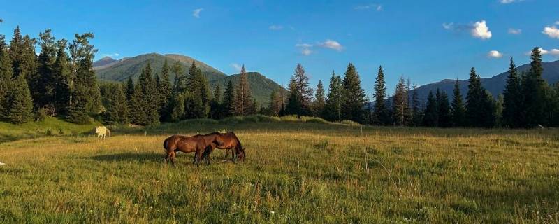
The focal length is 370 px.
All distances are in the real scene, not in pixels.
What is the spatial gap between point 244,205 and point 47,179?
6615 millimetres

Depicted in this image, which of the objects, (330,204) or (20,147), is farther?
(20,147)

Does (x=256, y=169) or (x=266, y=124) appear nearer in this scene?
(x=256, y=169)

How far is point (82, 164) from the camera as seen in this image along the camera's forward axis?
42.5 ft

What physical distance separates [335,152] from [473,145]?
24.8 feet

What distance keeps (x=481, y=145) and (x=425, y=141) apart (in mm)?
2820

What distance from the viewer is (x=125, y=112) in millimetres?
75938

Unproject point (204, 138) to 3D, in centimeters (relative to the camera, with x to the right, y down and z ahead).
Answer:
(-272, 95, 1327)

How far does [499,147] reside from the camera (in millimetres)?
17609

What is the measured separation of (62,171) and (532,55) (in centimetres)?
7837

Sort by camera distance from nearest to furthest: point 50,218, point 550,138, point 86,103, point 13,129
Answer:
point 50,218 → point 550,138 → point 13,129 → point 86,103

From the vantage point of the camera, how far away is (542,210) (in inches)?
271

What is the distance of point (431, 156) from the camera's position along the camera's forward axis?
14430 mm

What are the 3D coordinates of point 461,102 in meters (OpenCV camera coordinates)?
(37.46, -1.94, 75.50)

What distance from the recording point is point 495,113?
77062 mm

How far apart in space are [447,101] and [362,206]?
263ft

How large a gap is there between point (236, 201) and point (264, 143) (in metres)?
12.8

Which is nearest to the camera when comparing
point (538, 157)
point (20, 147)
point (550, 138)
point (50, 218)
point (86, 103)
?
point (50, 218)

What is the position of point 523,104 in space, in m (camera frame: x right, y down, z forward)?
(43.06, -1.29, 64.69)

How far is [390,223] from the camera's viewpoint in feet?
20.2

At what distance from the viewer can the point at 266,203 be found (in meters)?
7.30

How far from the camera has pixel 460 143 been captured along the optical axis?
19.4 metres

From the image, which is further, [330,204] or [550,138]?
[550,138]
